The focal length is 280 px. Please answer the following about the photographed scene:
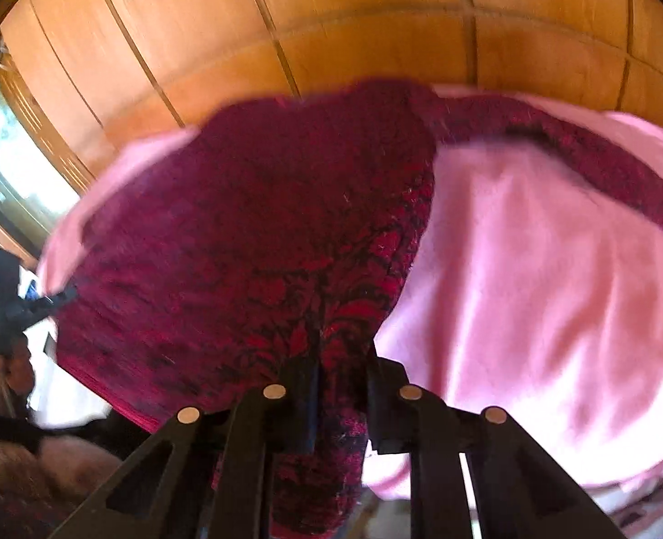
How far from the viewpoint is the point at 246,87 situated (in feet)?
1.80

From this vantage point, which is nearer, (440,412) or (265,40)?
(440,412)

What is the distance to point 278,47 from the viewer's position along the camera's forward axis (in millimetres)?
457

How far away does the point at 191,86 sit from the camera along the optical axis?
54.4cm

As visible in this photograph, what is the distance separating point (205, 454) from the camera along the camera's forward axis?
0.06m

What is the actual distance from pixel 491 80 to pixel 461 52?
0.08 m

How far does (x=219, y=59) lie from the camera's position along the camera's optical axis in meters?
0.48

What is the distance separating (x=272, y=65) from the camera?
0.49 metres

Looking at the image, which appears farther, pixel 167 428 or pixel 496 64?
pixel 496 64

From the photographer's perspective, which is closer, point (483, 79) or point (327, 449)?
point (327, 449)

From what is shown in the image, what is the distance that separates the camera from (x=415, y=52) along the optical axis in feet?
1.34

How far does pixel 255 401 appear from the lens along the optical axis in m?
0.07

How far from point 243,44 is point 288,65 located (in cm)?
11.6

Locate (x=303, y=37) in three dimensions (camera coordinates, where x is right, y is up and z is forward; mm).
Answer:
(-57, 467, 423)

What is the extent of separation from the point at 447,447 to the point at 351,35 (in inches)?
23.82

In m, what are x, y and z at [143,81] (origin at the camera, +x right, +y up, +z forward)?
(-0.523, 0.527, 0.518)

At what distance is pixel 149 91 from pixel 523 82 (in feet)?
3.04

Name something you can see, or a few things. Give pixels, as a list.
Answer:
- pink blanket (542, 285)
- sleeve (589, 167)
